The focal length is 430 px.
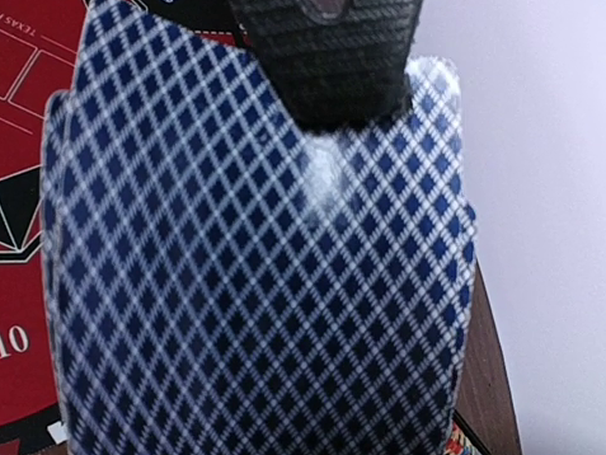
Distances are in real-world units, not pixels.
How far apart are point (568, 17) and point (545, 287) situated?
0.307m

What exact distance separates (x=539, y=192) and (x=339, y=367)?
46.7cm

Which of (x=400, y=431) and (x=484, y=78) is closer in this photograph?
(x=400, y=431)

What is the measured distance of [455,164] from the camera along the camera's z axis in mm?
54

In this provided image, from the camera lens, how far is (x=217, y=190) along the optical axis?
50mm

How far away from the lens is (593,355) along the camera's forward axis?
40.5 centimetres

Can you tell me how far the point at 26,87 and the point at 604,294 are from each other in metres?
0.555

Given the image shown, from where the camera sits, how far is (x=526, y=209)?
451mm

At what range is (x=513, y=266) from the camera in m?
0.470

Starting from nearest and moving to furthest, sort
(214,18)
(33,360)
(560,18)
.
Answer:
(33,360), (214,18), (560,18)

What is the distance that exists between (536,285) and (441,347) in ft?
1.553

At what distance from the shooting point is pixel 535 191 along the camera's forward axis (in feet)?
1.444

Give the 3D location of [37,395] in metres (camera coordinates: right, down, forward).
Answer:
(-0.135, 0.087, 0.180)

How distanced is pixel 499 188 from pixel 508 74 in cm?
13.4

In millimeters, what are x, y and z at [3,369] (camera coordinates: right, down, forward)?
(-150, 72, 173)

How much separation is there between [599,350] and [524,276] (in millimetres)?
129

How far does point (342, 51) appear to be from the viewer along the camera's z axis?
5.4cm

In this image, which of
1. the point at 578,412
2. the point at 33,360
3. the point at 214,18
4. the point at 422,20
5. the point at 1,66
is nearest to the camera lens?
the point at 33,360

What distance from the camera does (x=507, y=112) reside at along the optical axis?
17.66 inches

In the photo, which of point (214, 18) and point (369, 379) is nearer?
point (369, 379)

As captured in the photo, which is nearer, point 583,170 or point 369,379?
point 369,379

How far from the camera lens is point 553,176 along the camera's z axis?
42.2 cm

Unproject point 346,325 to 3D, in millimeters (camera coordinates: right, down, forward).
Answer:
(6, 13, 54)
